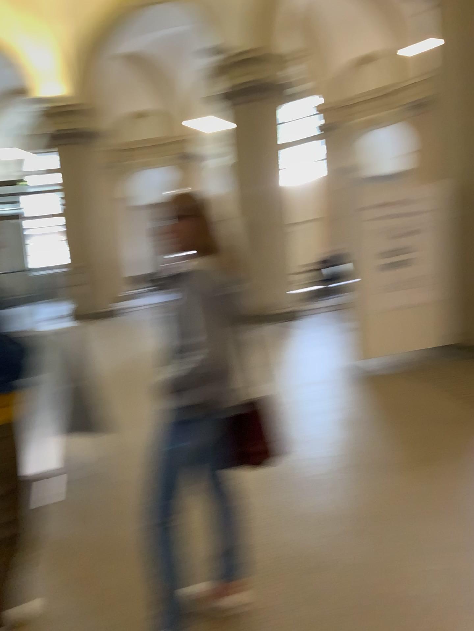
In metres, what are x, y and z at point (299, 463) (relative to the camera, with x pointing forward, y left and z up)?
(3.48, -0.40, -0.99)

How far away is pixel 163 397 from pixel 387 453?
2.21 metres

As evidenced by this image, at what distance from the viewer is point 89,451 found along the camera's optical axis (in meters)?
3.96

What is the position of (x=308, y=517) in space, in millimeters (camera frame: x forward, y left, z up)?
(2773, -371, -1072)

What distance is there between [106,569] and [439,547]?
5.04 feet

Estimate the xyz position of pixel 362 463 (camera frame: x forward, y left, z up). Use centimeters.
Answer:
(338, -80, -96)

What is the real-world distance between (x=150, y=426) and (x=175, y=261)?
58 cm

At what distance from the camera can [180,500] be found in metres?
3.03

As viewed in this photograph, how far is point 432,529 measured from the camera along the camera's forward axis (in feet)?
8.43

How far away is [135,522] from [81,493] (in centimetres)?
151

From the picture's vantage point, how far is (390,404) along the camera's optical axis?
14.7 ft

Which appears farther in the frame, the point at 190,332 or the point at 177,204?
the point at 177,204

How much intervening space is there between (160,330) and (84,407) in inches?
108

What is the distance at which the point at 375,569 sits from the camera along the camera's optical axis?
2.30 m

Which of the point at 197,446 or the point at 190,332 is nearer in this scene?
the point at 190,332

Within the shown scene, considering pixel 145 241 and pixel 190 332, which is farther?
pixel 145 241

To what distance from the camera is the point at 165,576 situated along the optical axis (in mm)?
1860

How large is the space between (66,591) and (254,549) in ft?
2.81

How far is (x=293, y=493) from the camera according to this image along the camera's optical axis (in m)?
3.07

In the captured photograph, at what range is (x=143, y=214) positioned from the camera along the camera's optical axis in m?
1.94

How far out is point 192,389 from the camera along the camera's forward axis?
1797 millimetres
